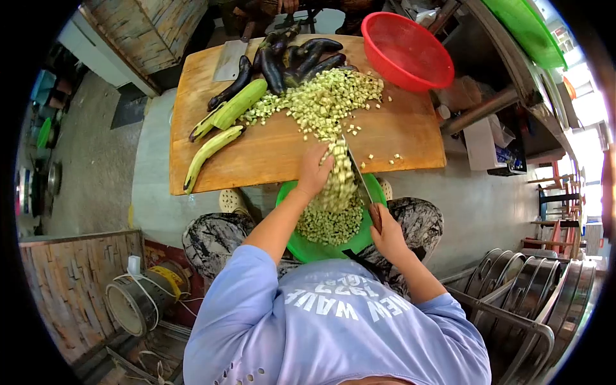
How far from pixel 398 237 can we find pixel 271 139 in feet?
1.27

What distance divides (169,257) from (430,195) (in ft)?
4.54

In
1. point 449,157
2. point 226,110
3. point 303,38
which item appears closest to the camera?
point 226,110

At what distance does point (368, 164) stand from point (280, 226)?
296 millimetres

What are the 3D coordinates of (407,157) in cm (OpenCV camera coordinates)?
(27.4, -10.7, 54.0)

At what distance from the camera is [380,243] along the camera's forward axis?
404 mm

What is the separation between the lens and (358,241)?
698 mm

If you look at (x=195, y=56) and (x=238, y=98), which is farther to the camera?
(x=195, y=56)

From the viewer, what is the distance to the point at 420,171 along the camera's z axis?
91.9cm

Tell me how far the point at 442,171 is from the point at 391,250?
79.8cm

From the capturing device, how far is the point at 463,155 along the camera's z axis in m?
0.84

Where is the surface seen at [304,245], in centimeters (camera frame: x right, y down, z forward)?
(-3.9, 17.8, 66.2)

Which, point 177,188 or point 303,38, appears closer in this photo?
point 177,188

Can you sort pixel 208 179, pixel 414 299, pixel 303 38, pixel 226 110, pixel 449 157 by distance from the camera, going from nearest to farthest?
pixel 414 299 → pixel 226 110 → pixel 208 179 → pixel 303 38 → pixel 449 157

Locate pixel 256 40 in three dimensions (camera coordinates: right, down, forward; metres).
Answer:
(-0.204, -0.532, 0.508)

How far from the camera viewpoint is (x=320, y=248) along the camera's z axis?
2.207ft

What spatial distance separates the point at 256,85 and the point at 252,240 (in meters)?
0.39

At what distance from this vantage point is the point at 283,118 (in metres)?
0.50

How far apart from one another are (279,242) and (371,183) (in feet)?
1.33

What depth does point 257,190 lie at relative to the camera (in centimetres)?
84.6

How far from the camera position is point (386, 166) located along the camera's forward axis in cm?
52.9

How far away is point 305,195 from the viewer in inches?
16.98

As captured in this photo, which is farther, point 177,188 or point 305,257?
point 305,257
